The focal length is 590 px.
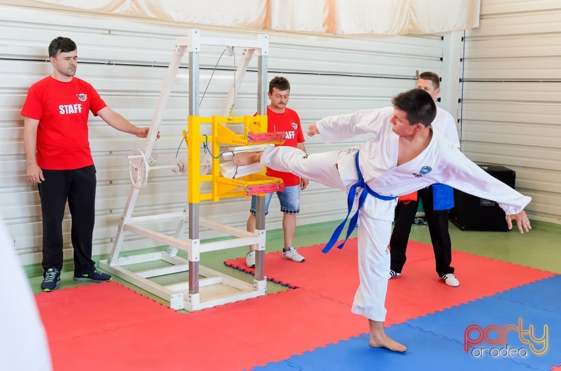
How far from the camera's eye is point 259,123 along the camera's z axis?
14.7ft

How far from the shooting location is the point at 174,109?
5590mm

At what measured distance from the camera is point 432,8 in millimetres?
7367

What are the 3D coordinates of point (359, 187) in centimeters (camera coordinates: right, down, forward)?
(47, 1, 353)

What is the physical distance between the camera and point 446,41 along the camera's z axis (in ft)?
26.3

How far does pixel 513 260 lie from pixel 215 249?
3.09 m

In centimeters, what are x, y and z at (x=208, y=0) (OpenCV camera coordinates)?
(-66, -169, 543)

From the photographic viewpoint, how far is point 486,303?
4461 mm

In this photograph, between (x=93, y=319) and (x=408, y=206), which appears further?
(x=408, y=206)

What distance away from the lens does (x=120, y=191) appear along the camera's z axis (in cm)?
533

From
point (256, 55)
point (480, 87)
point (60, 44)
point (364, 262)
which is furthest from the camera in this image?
point (480, 87)

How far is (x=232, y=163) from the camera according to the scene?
4281 mm

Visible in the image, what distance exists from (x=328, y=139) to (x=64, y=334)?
209 cm

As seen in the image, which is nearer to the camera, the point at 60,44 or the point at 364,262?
the point at 364,262

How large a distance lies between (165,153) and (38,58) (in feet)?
4.55

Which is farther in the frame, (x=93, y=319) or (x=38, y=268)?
(x=38, y=268)

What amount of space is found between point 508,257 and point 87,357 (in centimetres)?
420

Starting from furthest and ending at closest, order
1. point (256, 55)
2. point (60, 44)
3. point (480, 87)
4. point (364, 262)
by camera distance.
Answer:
1. point (480, 87)
2. point (256, 55)
3. point (60, 44)
4. point (364, 262)

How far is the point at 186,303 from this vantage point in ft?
14.0

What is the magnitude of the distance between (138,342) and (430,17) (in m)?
5.55

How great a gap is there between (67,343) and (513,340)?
9.16ft

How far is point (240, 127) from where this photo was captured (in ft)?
19.1

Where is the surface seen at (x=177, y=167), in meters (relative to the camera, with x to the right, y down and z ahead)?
(-0.84, -0.15, 4.84)
